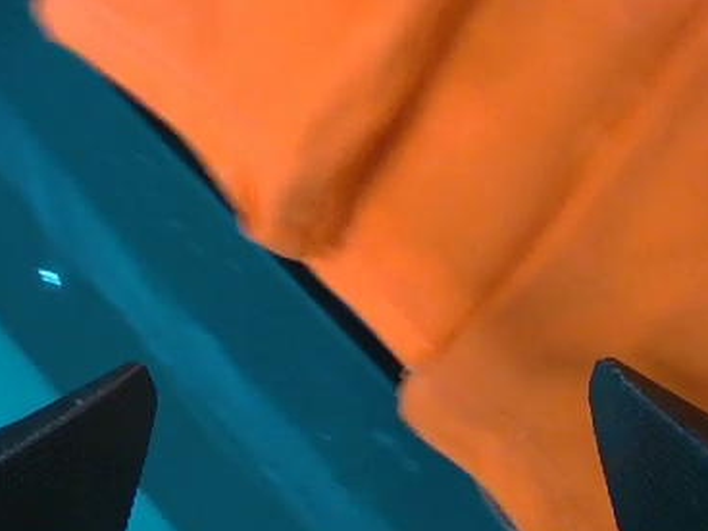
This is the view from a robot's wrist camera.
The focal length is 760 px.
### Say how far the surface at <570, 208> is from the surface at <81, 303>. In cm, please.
18 cm.

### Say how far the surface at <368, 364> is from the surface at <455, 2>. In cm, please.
10 cm.

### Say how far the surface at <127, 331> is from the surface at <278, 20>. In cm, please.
13 cm.

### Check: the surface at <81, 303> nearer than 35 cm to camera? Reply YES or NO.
YES.

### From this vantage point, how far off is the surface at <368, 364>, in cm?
21 cm.

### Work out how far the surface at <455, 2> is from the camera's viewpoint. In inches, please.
6 in.

